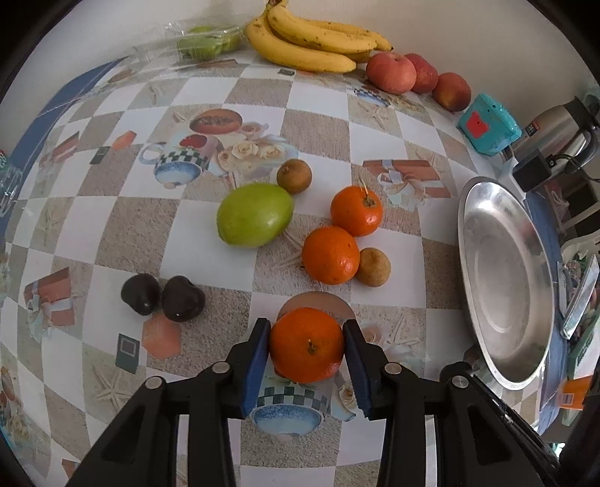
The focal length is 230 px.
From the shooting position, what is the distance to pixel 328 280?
0.443 feet

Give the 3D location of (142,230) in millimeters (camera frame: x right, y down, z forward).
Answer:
(-121, -25, 140)

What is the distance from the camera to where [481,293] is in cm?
17.9

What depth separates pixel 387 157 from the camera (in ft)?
0.659

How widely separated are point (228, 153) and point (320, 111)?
109 millimetres

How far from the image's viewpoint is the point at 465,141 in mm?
257

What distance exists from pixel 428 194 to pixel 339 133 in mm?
106

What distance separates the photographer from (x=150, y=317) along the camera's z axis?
0.411 ft

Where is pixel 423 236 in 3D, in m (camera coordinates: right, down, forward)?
(0.105, -0.024, 0.182)

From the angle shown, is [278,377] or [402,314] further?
[402,314]

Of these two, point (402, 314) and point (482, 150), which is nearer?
point (402, 314)

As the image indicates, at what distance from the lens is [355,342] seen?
0.094 metres

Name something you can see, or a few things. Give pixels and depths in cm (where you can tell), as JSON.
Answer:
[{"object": "orange mandarin", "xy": [306, 344], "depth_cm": 10.1}, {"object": "green mango", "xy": [255, 215], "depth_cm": 12.5}, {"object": "kettle", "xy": [563, 127]}, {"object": "teal box", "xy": [489, 126]}]

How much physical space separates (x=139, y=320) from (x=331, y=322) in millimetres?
125

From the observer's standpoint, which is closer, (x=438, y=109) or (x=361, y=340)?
(x=361, y=340)

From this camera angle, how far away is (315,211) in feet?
0.554

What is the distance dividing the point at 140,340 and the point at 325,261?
0.433 feet

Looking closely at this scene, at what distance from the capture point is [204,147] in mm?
169
